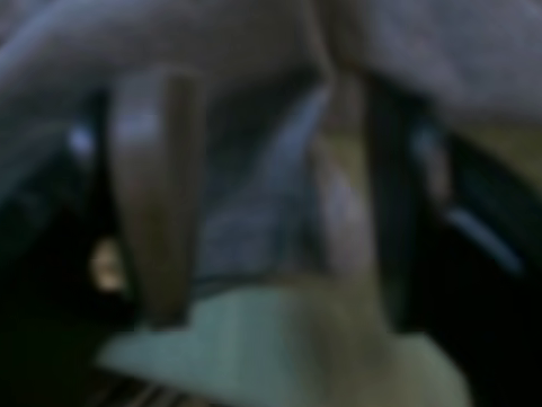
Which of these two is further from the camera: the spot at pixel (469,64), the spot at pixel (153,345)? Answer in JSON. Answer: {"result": "spot at pixel (153,345)"}
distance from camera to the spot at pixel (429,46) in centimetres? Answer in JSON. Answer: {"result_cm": 11.9}
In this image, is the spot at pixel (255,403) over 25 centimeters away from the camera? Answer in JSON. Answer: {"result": false}
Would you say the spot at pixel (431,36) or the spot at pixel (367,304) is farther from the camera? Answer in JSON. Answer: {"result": "spot at pixel (367,304)"}
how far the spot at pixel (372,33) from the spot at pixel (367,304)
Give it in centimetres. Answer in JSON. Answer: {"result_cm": 6.6}
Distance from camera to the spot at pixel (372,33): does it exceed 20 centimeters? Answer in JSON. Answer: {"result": false}
